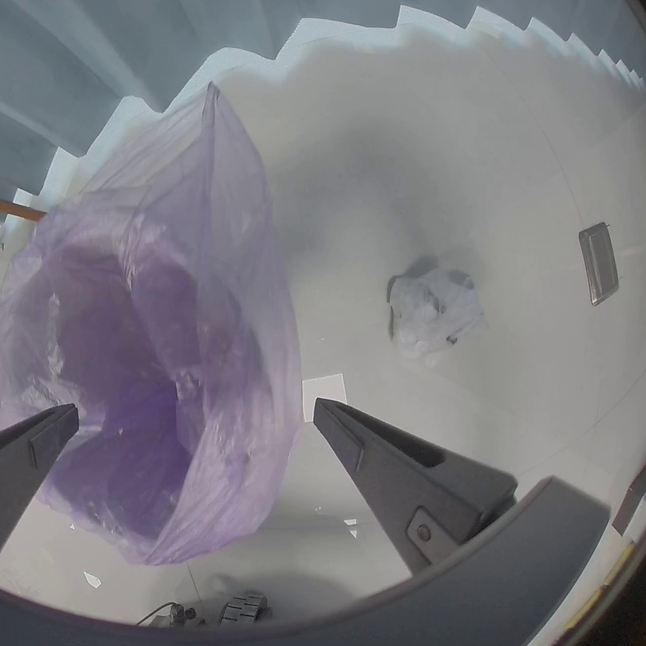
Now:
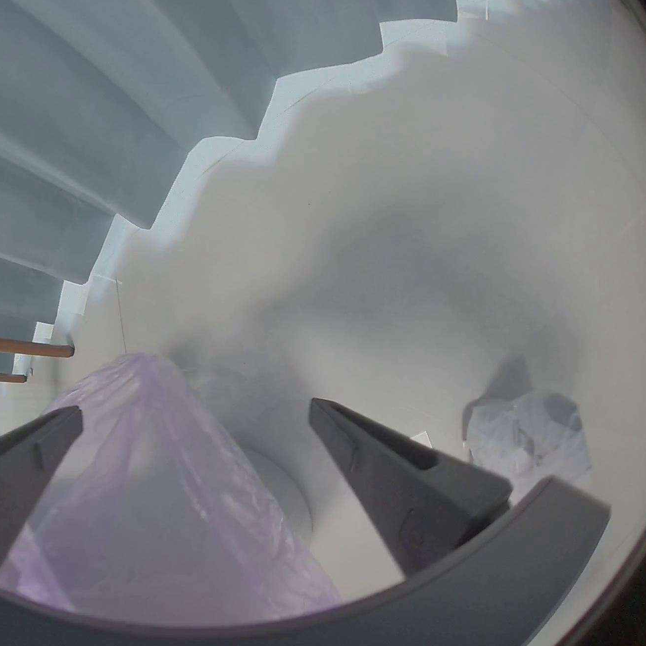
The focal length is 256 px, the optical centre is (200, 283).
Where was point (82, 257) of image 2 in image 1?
[85, 130]
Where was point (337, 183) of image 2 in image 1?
[328, 110]
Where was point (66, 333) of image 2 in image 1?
[47, 205]
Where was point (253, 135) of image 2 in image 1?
[273, 56]
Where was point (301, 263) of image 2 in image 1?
[289, 158]
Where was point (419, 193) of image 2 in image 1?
[386, 133]
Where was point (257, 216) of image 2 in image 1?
[260, 118]
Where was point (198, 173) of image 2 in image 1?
[213, 74]
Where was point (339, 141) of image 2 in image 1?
[338, 81]
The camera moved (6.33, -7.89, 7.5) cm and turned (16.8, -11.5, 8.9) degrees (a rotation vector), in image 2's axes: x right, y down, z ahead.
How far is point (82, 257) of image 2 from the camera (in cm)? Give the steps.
In image 1: (85, 130)
Lens distortion: too large to triangulate
Depth ≈ 46.0 cm
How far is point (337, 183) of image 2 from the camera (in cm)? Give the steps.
In image 1: (328, 110)
Lens distortion: too large to triangulate
Depth ≈ 25.6 cm
